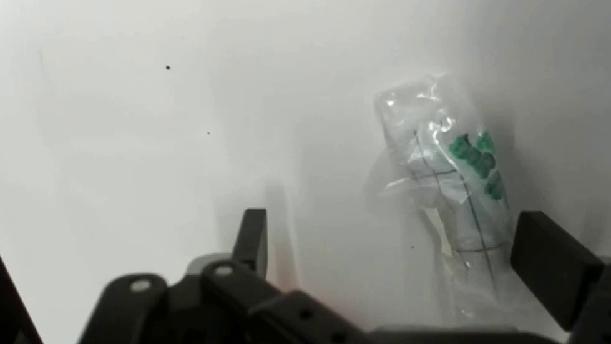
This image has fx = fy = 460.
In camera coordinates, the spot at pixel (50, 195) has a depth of 216 mm.
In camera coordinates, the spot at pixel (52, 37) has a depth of 188 mm.
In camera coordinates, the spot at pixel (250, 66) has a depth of 175 mm.
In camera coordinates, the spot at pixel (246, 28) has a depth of 170 mm.
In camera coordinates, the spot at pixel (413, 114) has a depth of 168 mm.
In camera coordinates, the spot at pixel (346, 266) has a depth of 196 mm.
